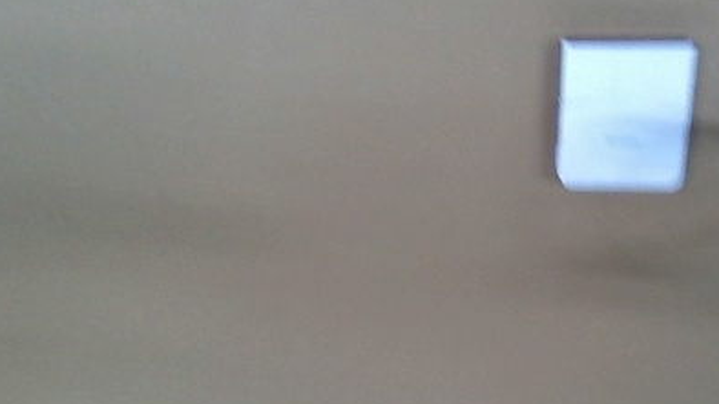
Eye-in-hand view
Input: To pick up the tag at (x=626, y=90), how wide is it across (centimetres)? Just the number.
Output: 7.7
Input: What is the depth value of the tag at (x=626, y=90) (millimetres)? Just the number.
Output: 414
